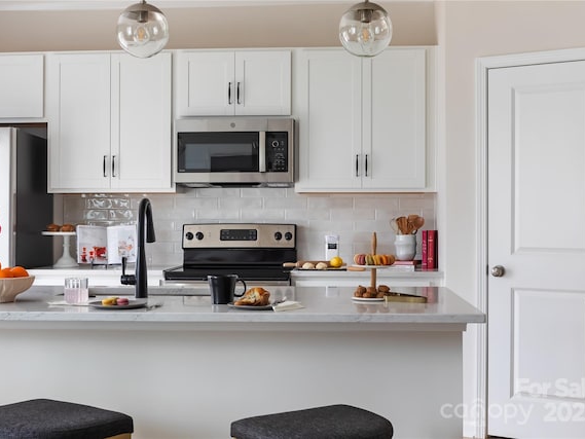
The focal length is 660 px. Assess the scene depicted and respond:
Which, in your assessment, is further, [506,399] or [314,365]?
[506,399]

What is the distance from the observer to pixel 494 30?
3.63 meters

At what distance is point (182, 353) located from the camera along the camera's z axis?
226 cm

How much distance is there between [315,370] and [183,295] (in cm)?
65

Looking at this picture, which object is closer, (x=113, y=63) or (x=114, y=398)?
(x=114, y=398)

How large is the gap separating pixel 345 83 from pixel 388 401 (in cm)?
232

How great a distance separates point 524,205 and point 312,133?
131cm

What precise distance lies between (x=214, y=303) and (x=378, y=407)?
0.65m

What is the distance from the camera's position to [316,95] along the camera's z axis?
4055 mm

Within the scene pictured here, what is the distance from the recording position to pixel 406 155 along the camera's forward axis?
3996mm

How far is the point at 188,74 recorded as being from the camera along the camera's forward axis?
13.5ft

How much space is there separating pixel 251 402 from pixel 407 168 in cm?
215

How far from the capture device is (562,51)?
344cm

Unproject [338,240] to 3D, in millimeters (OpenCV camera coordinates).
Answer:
(306, 136, 4379)

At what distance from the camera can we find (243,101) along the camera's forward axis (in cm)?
410

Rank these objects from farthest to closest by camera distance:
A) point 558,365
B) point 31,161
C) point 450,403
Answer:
point 31,161 > point 558,365 > point 450,403

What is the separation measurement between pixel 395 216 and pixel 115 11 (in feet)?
7.70

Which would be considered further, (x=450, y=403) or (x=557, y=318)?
(x=557, y=318)

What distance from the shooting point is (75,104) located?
418cm

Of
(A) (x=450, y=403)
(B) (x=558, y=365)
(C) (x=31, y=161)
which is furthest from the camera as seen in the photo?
(C) (x=31, y=161)

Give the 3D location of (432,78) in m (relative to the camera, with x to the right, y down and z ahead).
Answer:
(0.84, -0.85, 4.00)

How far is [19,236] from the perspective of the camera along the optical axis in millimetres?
4036

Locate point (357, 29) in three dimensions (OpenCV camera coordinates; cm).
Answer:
(23, -67, 232)
